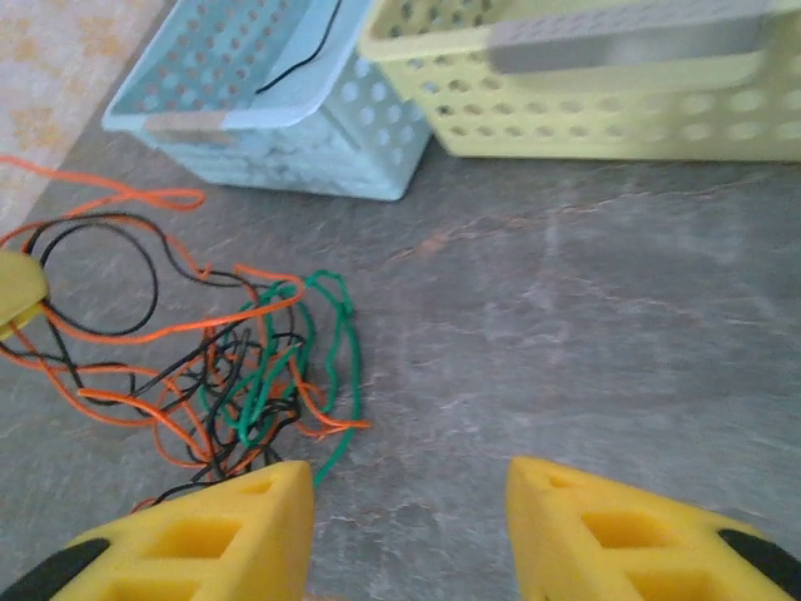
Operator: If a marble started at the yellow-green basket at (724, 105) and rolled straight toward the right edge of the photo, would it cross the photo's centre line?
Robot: no
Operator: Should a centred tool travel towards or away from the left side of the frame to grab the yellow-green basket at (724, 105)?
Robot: away from
